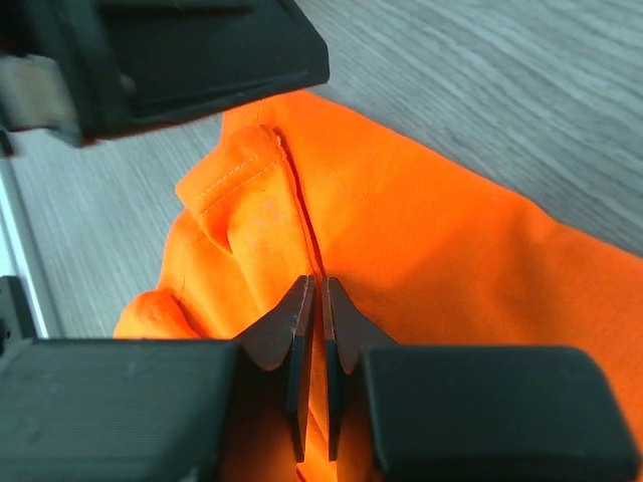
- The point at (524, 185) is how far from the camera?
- around 123 millimetres
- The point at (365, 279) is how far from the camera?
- around 142 millimetres
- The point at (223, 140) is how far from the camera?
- around 172 millimetres
